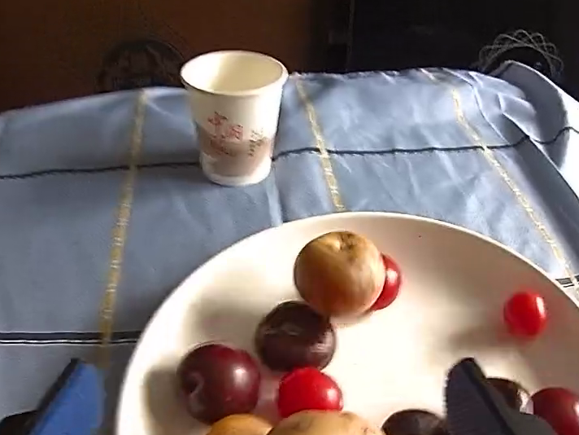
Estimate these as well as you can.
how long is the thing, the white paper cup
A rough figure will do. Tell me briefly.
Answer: 10 cm.
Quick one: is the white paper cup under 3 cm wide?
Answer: nope
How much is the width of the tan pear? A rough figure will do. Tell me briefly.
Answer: My estimate is 4 cm.
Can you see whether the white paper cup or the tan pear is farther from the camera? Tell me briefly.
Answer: The farther one is the white paper cup.
